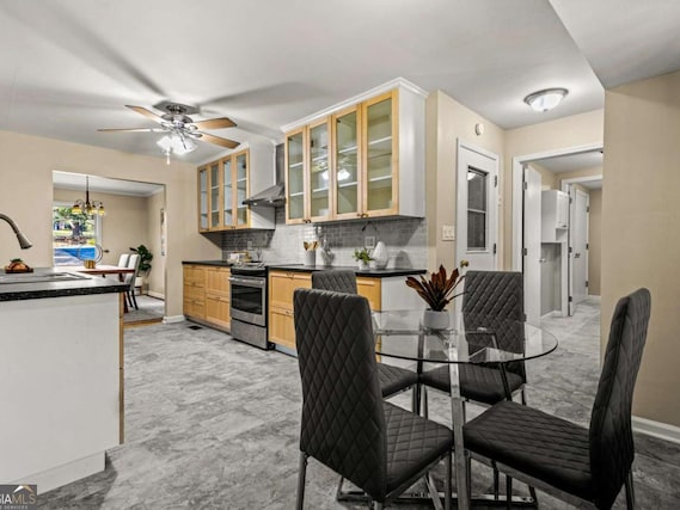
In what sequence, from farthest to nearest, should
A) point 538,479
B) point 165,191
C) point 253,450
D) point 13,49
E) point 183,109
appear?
point 165,191, point 183,109, point 13,49, point 253,450, point 538,479

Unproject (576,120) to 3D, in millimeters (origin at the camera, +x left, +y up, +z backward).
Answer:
(-2370, 1352, -3598)

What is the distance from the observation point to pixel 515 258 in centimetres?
407

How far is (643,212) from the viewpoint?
7.20 feet

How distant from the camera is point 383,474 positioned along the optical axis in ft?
3.49

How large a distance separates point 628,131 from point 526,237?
6.71 feet

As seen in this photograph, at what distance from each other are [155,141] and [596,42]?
4.54 meters

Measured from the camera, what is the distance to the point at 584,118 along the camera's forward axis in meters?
3.55

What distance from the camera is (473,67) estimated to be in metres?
2.75

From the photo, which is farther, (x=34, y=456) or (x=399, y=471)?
(x=34, y=456)

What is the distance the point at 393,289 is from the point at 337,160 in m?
1.42

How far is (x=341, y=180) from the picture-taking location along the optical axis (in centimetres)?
357

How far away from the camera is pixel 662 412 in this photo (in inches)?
84.3

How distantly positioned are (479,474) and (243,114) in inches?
143

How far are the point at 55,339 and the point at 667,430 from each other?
334 centimetres

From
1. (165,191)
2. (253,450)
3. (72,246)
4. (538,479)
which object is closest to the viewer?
(538,479)

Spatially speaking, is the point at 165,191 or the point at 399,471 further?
the point at 165,191

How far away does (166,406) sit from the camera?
260cm

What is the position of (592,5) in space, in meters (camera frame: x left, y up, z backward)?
(-1.08, 1.06, -1.53)

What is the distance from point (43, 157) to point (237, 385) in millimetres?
3854

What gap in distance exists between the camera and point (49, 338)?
1.68 m

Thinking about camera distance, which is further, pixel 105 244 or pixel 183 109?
pixel 105 244

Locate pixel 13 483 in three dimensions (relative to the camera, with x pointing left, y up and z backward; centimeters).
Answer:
(143, -100, -160)
